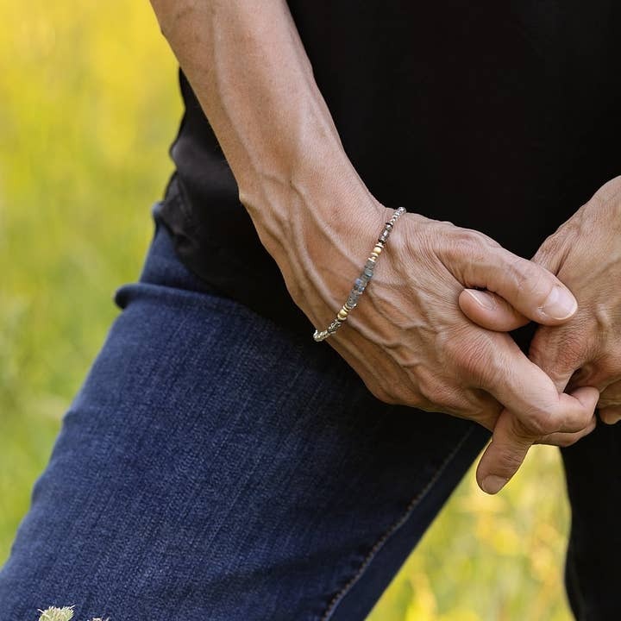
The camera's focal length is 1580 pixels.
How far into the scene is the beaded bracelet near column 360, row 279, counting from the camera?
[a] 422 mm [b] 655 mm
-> [b] 655 mm
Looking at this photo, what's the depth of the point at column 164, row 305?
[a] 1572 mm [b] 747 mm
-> [b] 747 mm
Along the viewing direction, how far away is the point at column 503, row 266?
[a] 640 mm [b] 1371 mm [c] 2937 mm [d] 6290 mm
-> [a] 640 mm
